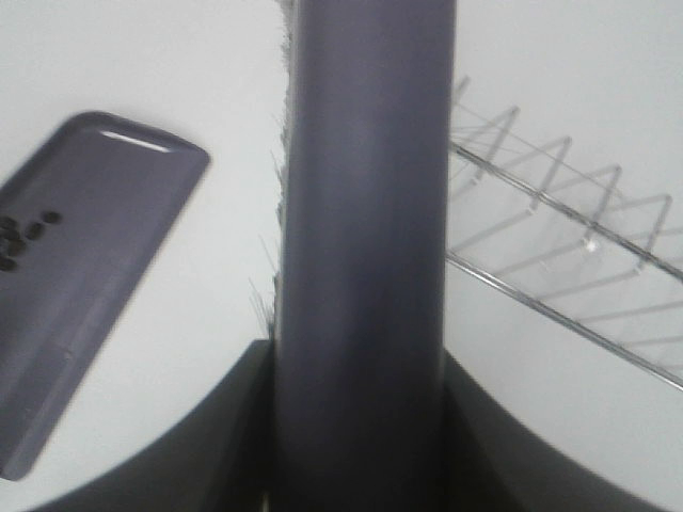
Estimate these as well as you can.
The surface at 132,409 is 0.0 inches above the table.
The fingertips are 9.2 inches off the table.
